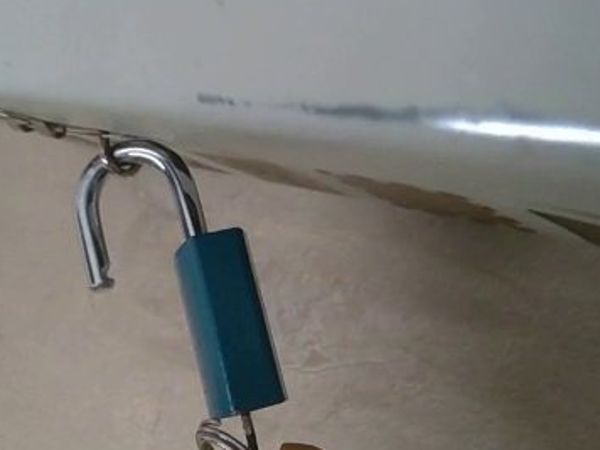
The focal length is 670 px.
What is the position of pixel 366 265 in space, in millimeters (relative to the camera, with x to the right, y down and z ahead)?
(13, 8, 137)

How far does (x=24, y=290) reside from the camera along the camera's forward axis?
23.0 centimetres

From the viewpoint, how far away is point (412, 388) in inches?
4.90

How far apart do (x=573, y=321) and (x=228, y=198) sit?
8.9 centimetres

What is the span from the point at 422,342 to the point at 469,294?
1.3cm

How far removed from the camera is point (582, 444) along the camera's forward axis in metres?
0.10

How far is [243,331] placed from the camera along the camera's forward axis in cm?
8.5

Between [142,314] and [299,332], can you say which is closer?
[299,332]

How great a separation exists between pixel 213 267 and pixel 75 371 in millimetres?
133

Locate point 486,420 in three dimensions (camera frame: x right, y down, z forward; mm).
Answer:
(32, 34, 114)

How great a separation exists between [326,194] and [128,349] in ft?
0.25

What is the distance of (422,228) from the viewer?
130 mm

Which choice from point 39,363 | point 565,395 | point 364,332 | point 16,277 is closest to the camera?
point 565,395

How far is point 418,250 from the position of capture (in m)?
0.13

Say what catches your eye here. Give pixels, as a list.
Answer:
- key (245, 437)
- shackle (139, 181)

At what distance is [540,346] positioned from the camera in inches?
4.36

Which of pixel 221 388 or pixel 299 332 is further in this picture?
pixel 299 332

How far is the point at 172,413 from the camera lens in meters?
0.17
